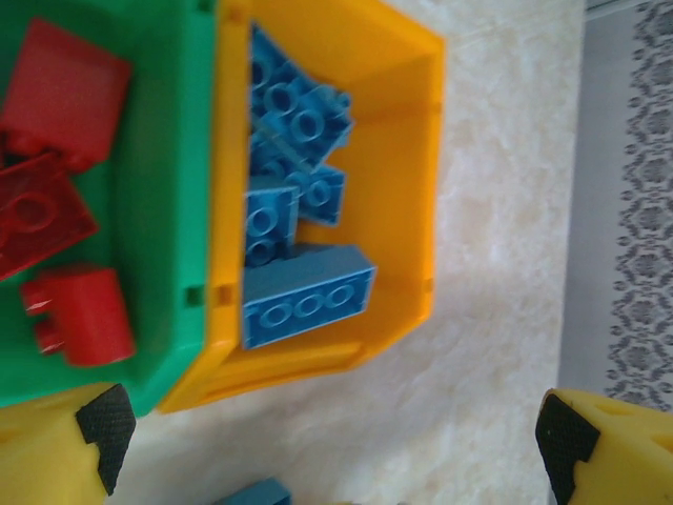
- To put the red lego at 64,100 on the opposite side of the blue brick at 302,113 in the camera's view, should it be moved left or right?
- right
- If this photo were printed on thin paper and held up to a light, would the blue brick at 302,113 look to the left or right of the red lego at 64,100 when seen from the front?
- right
